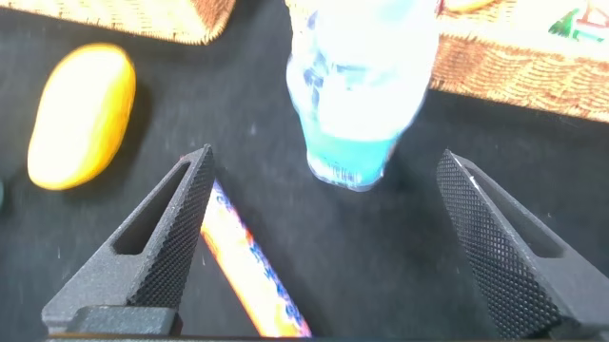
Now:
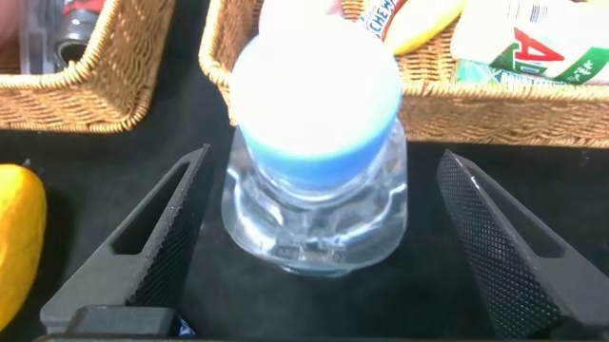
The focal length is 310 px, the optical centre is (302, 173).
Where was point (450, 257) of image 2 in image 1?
hidden
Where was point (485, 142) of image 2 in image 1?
[523, 104]
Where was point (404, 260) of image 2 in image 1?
[420, 191]
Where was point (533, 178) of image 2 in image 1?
[561, 144]
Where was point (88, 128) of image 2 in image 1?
[173, 37]
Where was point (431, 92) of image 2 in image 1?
[476, 38]
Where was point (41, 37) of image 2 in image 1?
out of view
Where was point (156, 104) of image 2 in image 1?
[231, 26]
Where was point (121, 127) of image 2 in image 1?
[200, 41]
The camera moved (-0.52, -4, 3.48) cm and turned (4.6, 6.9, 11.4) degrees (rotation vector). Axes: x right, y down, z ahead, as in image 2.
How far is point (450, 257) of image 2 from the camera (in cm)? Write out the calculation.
In image 1: hidden, so can't triangulate
Estimated depth ≈ 20.0 cm
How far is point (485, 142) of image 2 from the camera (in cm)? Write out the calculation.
In image 1: (523, 104)
Lens distortion: small
With the camera's turn undone = (523, 104) rotated by (-4.6, -6.9, -11.4) degrees = (454, 99)
Shift in y = 99 − 142 = -43 px
Pixels from centre = 99 − 173 = -74 px
Depth = (focal length × move down − pixels from centre × move ahead) / shift = (310 × (-4) − (-74) × 3.48) / (-43) = (-1240 − (-257.52)) / (-43) = -982.48 / (-43) = 22.8 cm
